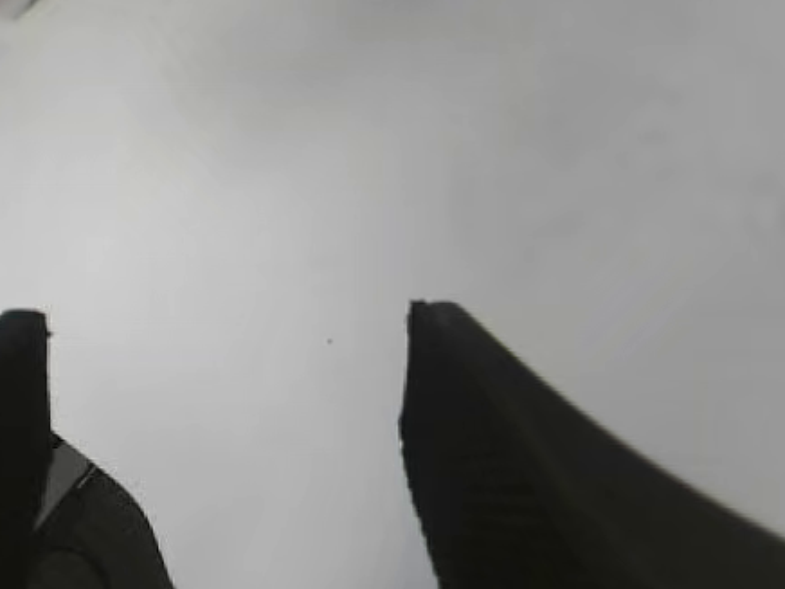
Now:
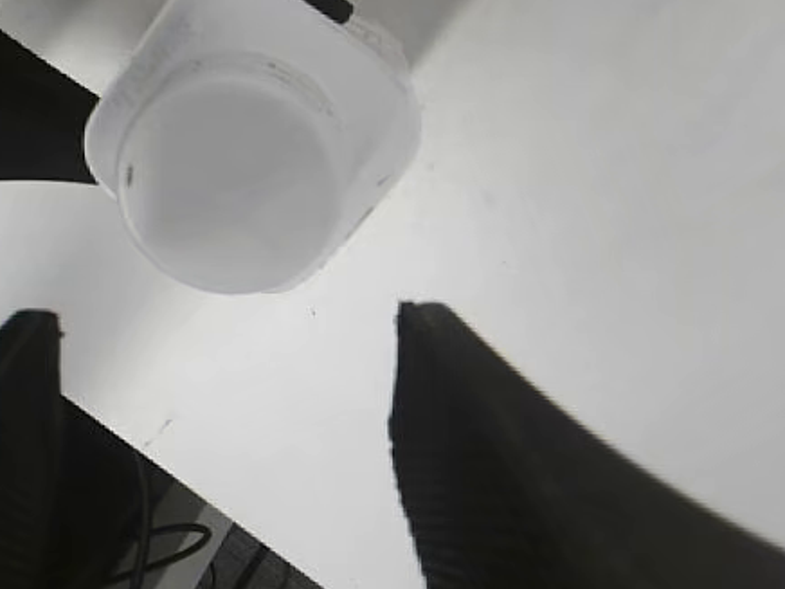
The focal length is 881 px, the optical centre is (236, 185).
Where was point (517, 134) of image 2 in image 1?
out of view
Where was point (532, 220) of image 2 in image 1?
[208, 67]
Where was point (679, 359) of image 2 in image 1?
[326, 188]
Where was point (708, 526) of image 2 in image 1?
on the gripper
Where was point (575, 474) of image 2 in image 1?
on the gripper
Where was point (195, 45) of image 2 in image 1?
out of view
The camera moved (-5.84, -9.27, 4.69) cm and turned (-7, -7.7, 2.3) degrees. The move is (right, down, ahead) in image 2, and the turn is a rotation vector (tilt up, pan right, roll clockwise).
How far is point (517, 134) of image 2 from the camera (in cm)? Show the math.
In image 1: out of view, so can't triangulate
Depth ≈ 25.8 cm
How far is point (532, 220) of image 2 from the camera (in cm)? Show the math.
In image 1: (208, 67)
Lens distortion: small
Corrected for the turn = (208, 67) rotated by (7, 7.7, -2.3) degrees = (321, -47)
Shift in y = -47 - 220 = -267 px
Pixels from centre = -47 - 185 = -232 px
Depth = (focal length · move down - pixels from centre · move ahead) / shift = (881 · (-9.27) - (-232) · 4.69) / (-267) = (-8166.87 - (-1088.08)) / (-267) = -7078.79 / (-267) = 26.5 cm
